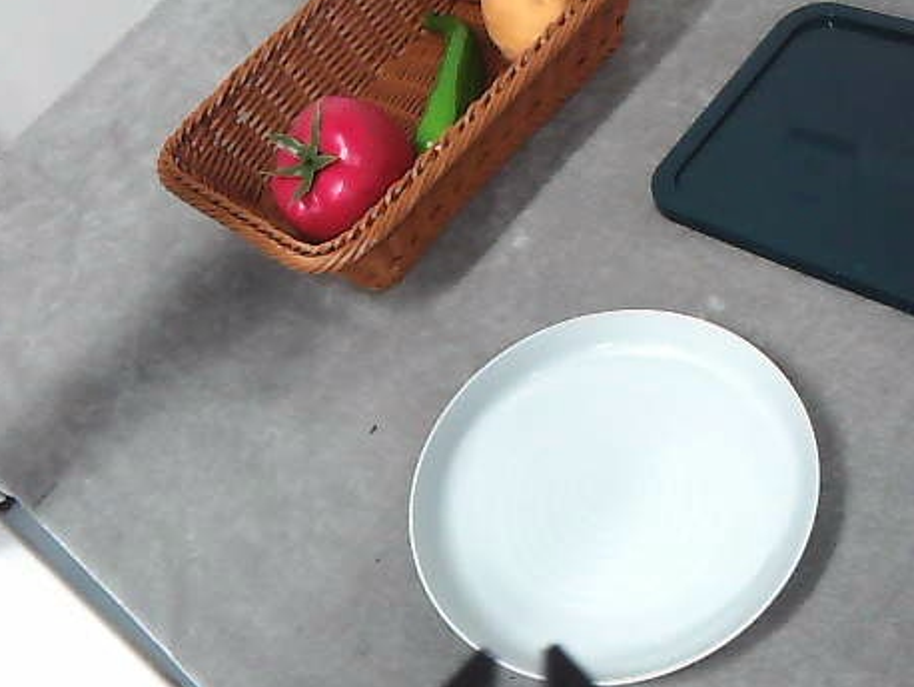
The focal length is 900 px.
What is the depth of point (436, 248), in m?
0.524
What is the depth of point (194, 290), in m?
0.575
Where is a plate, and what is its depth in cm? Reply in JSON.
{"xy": [615, 494], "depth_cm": 40.8}
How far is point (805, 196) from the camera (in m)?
0.453
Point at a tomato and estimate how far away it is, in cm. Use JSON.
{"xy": [338, 164], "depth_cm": 48.5}
